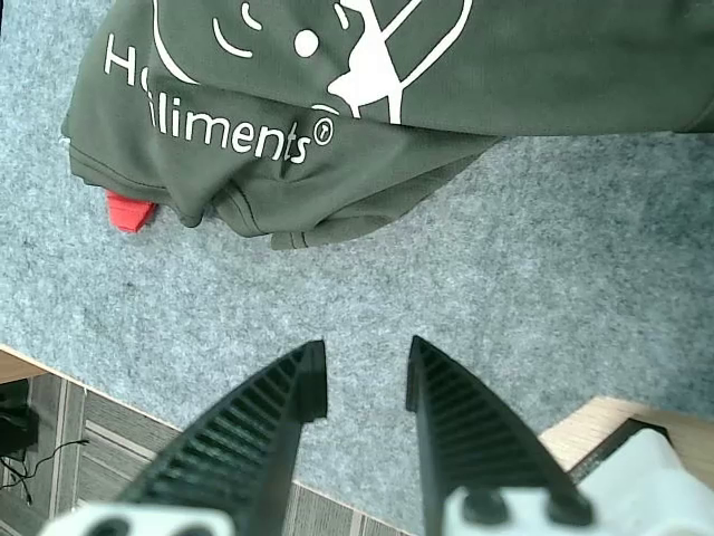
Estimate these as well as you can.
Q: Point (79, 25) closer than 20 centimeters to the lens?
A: No.
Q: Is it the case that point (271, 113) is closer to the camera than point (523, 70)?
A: No.
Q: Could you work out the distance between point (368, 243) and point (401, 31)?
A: That's roughly 9.4 centimeters.
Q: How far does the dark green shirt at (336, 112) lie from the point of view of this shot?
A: 20.9 centimeters or so.
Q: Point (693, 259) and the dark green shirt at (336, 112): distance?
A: About 14.8 centimeters.
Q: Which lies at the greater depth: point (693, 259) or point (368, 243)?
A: Point (368, 243) is more distant.
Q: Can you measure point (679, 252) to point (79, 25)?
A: Around 35.6 centimeters, point to point.
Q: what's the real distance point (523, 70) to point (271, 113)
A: Looks like 10.3 centimeters.
